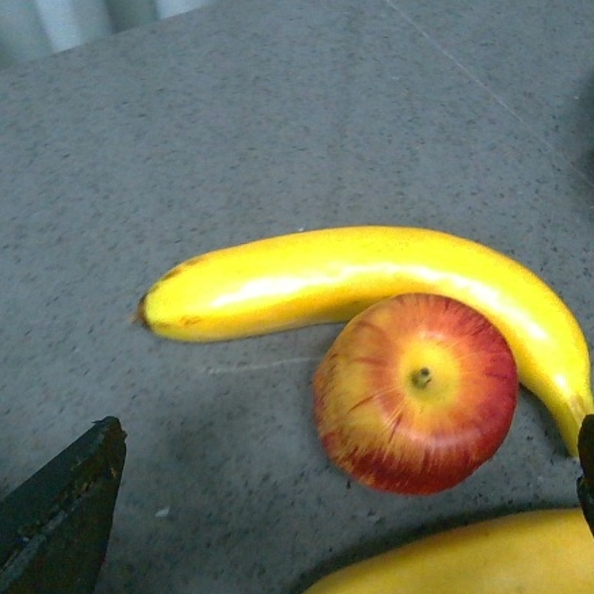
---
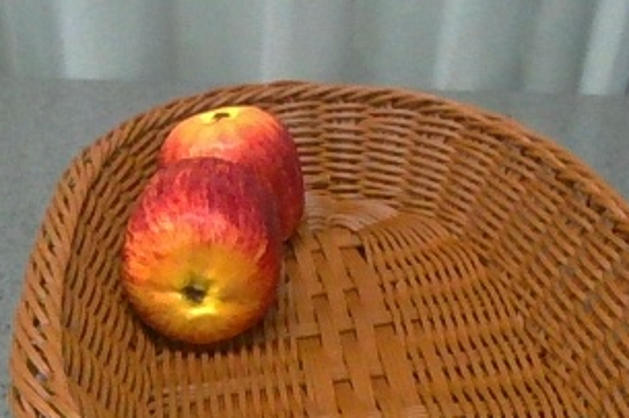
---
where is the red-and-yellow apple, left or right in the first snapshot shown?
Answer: Right.
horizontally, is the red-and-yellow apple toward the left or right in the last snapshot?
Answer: Left.
